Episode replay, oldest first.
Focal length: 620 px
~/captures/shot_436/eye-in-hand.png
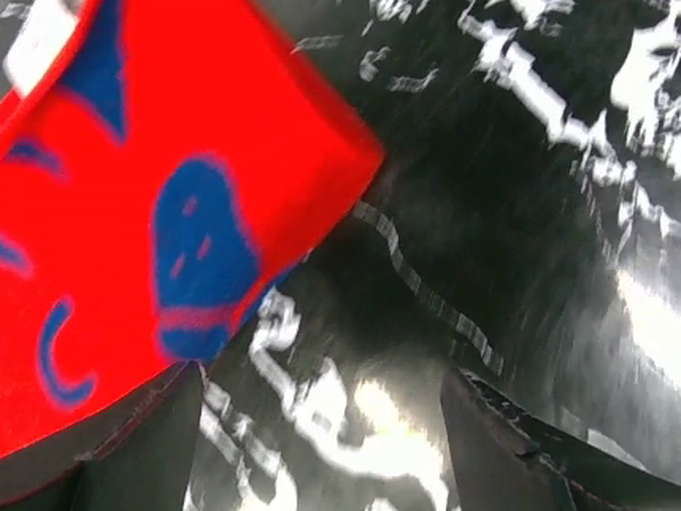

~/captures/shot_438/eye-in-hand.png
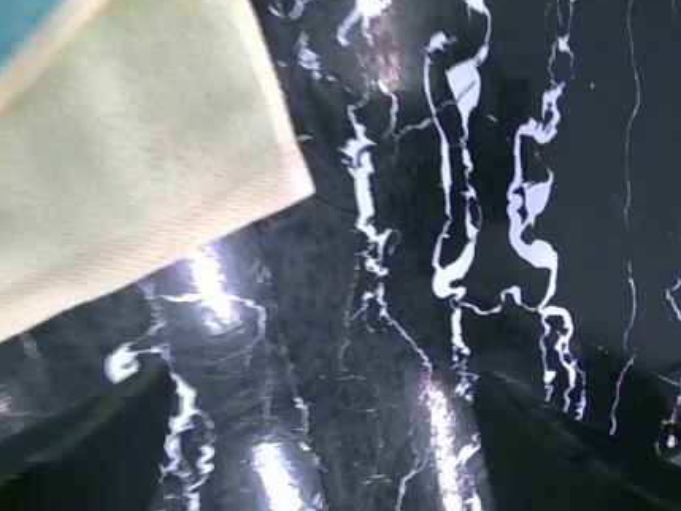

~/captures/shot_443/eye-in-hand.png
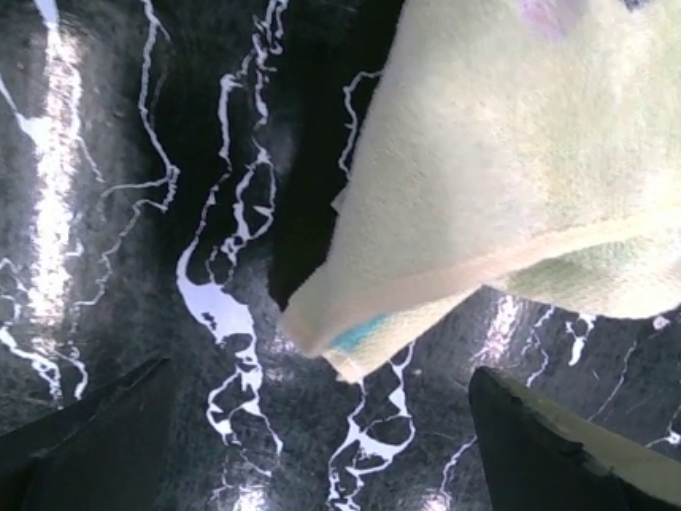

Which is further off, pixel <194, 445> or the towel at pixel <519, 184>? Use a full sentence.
Of pixel <194, 445> and the towel at pixel <519, 184>, the more remote from the camera is pixel <194, 445>.
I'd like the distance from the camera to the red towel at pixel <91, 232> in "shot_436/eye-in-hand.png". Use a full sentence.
The camera depth at the red towel at pixel <91, 232> in "shot_436/eye-in-hand.png" is 223 millimetres.
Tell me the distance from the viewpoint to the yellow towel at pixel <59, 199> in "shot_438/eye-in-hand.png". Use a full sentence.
Relative to the camera, the yellow towel at pixel <59, 199> in "shot_438/eye-in-hand.png" sits at a depth of 185 millimetres.
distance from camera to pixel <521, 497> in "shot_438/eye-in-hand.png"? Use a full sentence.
The camera's distance to pixel <521, 497> in "shot_438/eye-in-hand.png" comes out to 109 millimetres.
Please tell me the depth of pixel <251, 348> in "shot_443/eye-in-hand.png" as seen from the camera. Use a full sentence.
The distance from the camera to pixel <251, 348> in "shot_443/eye-in-hand.png" is 198 millimetres.
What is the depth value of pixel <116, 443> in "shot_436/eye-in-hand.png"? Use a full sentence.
The depth of pixel <116, 443> in "shot_436/eye-in-hand.png" is 91 millimetres.
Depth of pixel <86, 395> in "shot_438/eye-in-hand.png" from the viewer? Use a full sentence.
From where the picture was taken, pixel <86, 395> in "shot_438/eye-in-hand.png" is about 210 millimetres away.
